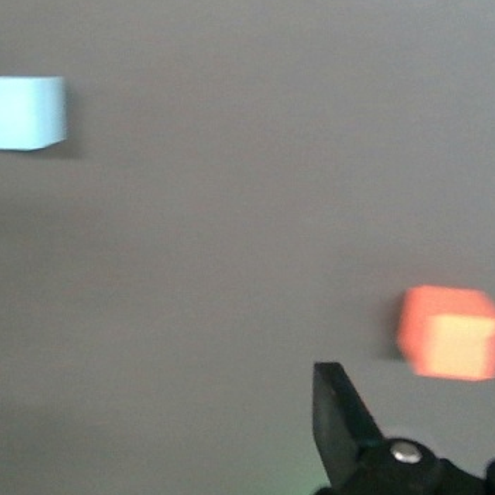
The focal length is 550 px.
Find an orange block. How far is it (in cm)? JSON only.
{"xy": [451, 329], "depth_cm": 49.3}
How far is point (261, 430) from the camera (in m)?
0.603
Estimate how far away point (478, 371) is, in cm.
50.1
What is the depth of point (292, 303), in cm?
56.3
